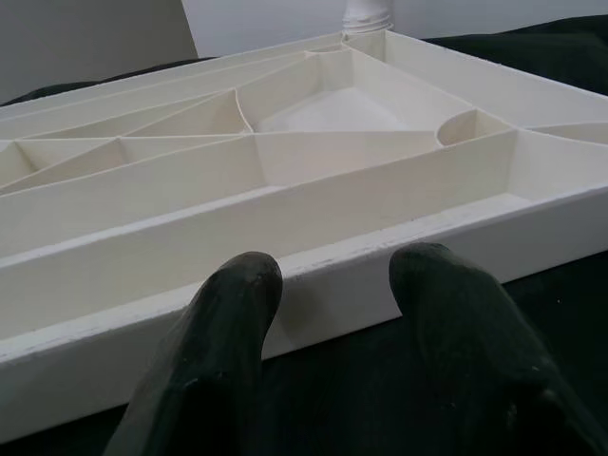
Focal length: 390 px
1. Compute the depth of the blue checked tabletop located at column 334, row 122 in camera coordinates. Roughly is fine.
I don't see the blue checked tabletop anywhere in the frame.
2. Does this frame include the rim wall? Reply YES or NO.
YES
